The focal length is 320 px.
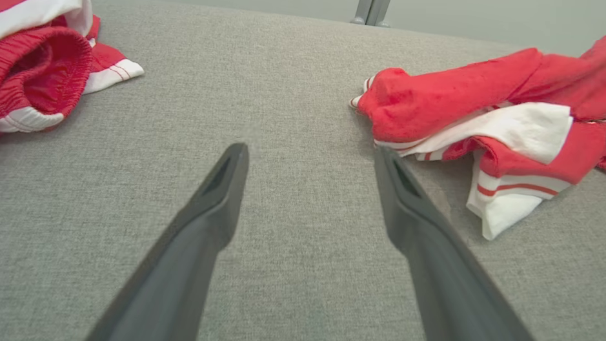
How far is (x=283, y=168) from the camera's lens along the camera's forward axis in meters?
0.208

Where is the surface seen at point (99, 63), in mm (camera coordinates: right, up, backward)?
(-161, 84, -236)

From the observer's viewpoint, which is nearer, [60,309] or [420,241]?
[420,241]

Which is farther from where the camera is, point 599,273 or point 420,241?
point 599,273

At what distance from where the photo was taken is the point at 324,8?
705 millimetres

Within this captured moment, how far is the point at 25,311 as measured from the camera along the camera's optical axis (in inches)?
5.50

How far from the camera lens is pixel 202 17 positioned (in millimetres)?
339

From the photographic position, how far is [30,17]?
187mm

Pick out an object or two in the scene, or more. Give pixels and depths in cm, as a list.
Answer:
- garment (470, 91): 19.9 cm

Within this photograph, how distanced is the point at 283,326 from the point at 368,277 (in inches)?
2.01

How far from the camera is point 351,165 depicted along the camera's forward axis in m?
0.218

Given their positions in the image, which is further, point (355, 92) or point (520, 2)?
point (520, 2)

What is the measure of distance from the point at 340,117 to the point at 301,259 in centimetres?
12.1

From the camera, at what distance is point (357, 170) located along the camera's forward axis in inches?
8.53

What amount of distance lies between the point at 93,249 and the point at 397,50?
340mm

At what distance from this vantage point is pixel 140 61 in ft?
0.839

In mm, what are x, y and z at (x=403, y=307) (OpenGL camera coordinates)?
(52, -71, -169)

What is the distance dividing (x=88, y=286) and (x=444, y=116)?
0.219 m
